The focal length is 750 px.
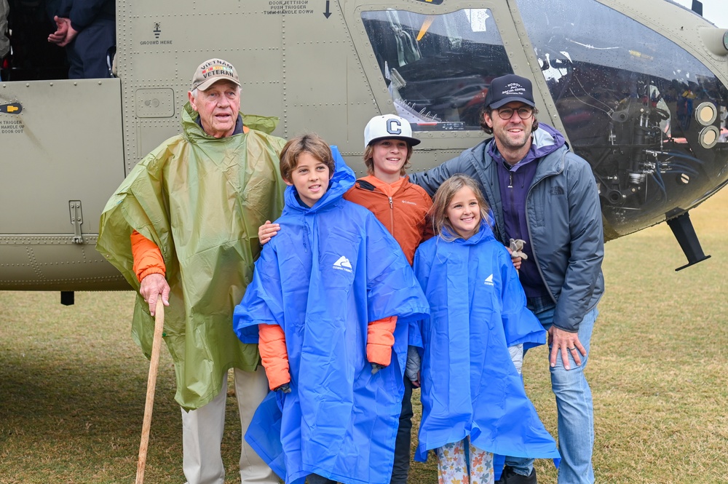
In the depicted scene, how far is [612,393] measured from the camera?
5.91m

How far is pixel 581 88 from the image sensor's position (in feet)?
12.5

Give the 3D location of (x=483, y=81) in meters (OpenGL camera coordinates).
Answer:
(0.61, 0.83, -3.86)

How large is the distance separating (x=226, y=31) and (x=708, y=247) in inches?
502

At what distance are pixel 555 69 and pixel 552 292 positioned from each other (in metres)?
1.16

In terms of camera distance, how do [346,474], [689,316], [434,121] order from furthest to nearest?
[689,316] > [434,121] > [346,474]

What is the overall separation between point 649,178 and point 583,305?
939 millimetres

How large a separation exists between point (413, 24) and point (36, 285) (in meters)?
2.64

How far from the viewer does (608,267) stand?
12.2 metres

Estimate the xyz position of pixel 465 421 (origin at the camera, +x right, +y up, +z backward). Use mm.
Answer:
(441, -780, -3248)

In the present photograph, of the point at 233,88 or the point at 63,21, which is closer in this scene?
the point at 233,88

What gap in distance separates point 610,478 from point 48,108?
3669 millimetres

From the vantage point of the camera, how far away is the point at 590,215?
3.38m

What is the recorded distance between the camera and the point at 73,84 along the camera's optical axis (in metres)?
3.97

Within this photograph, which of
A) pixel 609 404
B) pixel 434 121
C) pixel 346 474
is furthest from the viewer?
pixel 609 404

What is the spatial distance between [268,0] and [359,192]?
1195 millimetres

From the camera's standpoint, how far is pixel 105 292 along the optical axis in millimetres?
10414

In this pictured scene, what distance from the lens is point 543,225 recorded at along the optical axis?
3426mm

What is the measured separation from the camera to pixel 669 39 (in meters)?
3.87

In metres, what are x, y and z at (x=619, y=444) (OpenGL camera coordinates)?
(1.61, -1.27, -4.71)

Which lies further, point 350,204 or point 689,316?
point 689,316

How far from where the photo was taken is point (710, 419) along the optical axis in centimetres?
523

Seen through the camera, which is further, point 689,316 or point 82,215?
point 689,316
